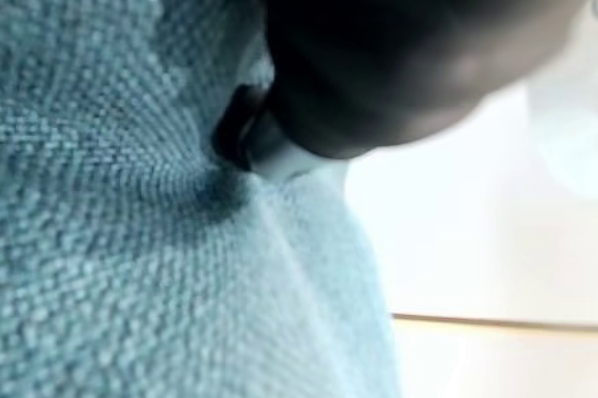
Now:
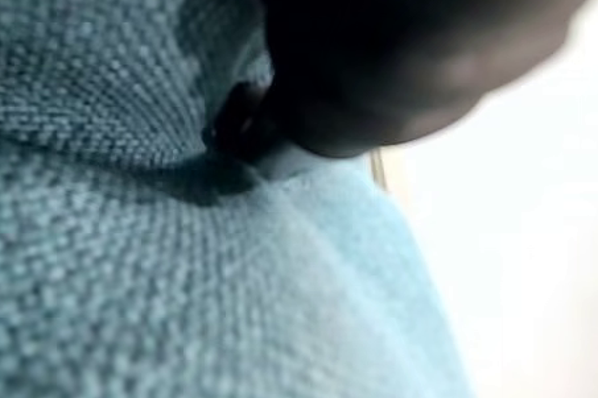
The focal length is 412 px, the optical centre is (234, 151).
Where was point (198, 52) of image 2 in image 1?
moved
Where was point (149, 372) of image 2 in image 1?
moved
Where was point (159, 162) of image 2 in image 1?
moved
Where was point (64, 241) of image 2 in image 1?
moved
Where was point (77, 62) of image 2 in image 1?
moved
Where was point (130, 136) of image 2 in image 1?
moved
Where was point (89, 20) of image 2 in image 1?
moved
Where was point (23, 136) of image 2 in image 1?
moved
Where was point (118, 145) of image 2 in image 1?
moved
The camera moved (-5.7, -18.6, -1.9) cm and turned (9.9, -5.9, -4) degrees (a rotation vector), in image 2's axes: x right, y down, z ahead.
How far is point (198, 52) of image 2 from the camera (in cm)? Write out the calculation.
Same point in image 1: it moved, so can't triangulate
Depth ≈ 7.5 cm
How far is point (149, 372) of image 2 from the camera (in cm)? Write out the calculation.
Same point in image 1: it moved, so can't triangulate
Depth ≈ 5.9 cm
